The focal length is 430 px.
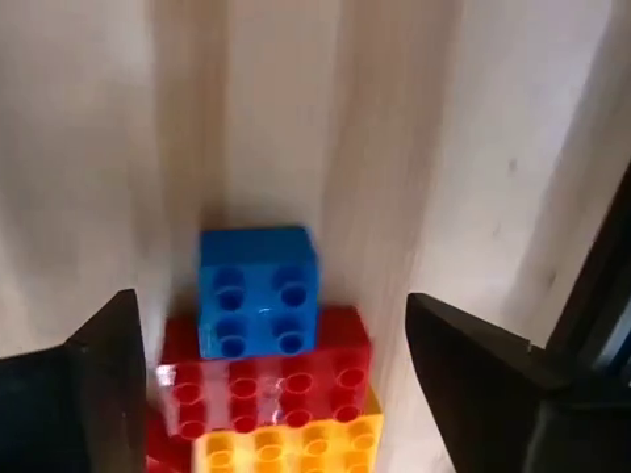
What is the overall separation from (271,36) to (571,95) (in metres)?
0.087

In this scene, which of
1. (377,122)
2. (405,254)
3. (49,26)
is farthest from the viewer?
(405,254)

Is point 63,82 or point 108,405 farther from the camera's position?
point 63,82

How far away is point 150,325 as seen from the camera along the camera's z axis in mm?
130

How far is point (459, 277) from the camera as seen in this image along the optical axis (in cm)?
14.9

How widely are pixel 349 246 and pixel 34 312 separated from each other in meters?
0.096

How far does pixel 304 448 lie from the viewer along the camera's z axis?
140 mm

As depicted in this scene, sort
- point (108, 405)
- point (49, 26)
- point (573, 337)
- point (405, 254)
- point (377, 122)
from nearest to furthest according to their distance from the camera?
point (108, 405) → point (49, 26) → point (377, 122) → point (405, 254) → point (573, 337)

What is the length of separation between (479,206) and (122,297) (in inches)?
4.19

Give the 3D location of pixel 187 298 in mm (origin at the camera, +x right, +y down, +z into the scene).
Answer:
(-39, 19, 129)

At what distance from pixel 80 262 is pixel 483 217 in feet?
0.400

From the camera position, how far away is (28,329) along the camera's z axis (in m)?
0.121

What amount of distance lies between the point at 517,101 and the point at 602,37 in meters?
0.026

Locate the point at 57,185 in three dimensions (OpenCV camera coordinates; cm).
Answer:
(-6.6, -1.3, 10.4)

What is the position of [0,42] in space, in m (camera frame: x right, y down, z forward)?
(-0.069, -0.042, 0.087)

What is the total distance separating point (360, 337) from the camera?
13.2 centimetres

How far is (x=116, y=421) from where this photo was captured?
0.229ft

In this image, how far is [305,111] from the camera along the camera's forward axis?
110 millimetres

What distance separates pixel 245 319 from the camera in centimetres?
11.2

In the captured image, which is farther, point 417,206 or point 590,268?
point 590,268

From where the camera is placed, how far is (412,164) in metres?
0.125

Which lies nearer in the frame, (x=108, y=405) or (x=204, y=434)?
(x=108, y=405)

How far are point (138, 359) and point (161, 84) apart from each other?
6.4cm
